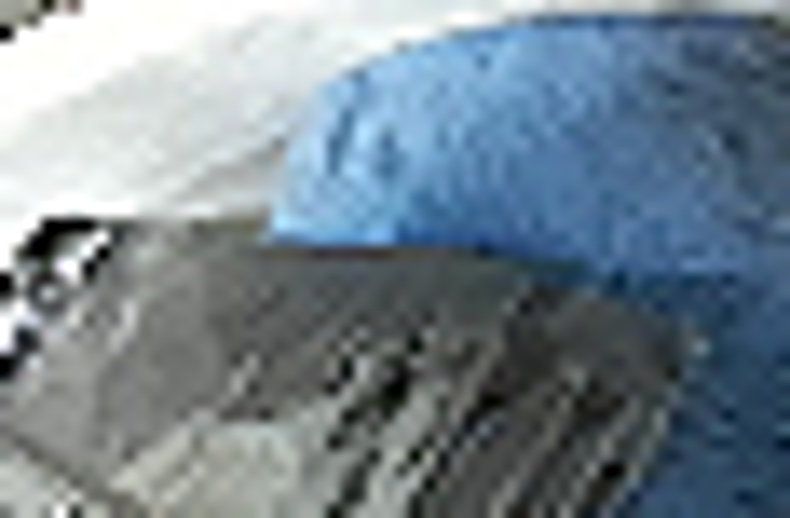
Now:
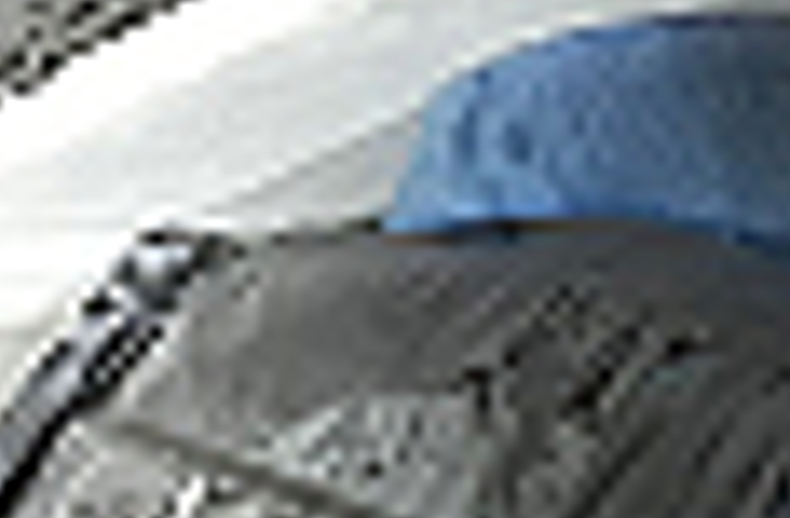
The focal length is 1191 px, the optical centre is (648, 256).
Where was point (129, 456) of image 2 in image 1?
[14, 468]
